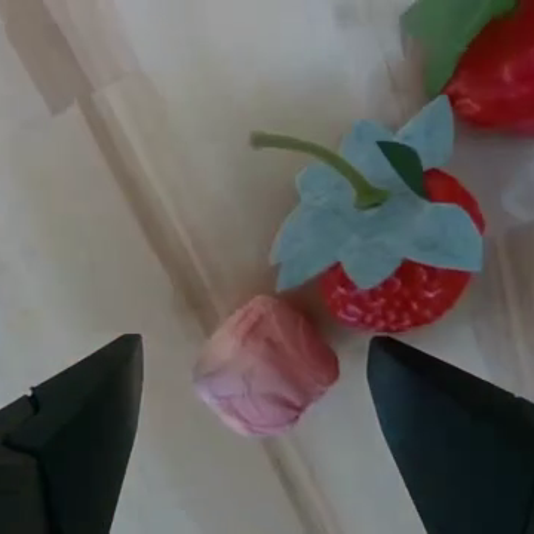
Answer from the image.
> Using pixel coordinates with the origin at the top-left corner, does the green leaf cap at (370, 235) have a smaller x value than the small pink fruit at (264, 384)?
No
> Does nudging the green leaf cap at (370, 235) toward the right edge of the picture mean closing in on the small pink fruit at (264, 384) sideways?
No
